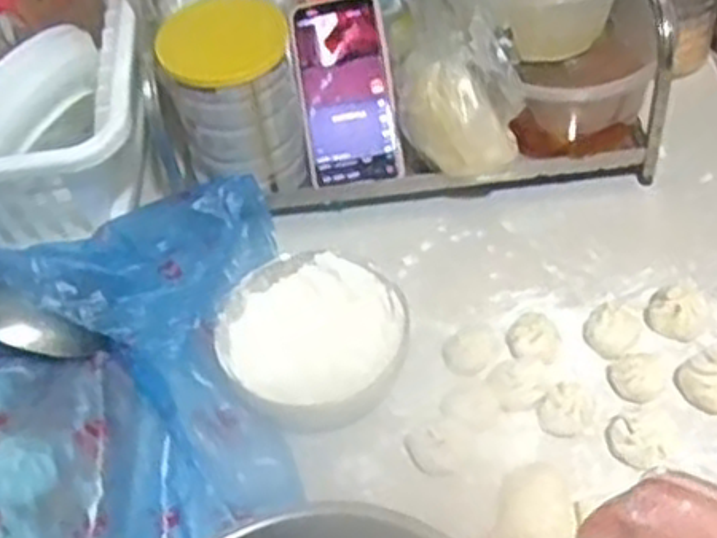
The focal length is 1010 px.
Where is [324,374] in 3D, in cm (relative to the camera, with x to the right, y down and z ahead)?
(-2.4, 7.6, 72.2)

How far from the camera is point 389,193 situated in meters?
0.86

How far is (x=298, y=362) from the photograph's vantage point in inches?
28.58

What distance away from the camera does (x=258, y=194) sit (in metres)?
0.82

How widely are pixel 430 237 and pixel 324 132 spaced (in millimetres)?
131

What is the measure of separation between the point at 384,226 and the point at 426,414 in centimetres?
19.6

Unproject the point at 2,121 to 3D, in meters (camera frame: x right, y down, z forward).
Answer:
(-0.271, -0.112, 0.781)

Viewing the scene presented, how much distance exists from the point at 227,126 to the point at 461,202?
22.1 centimetres

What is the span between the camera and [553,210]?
0.88 metres

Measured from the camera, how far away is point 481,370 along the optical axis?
0.75 metres

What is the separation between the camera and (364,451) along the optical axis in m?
0.72

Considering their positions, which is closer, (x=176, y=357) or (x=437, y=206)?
(x=176, y=357)

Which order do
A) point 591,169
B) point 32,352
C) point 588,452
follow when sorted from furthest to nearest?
1. point 591,169
2. point 32,352
3. point 588,452

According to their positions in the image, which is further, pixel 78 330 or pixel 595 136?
pixel 595 136

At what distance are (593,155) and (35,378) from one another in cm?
48.7

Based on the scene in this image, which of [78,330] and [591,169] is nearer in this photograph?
[78,330]

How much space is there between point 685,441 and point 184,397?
36.2cm

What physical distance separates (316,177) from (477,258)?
0.15 m

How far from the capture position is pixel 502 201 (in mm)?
889

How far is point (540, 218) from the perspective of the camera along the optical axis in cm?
87.0

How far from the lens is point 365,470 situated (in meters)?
0.71

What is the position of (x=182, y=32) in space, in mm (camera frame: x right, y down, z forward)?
(-131, -176, 760)

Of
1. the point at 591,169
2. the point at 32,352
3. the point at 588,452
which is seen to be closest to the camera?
the point at 588,452
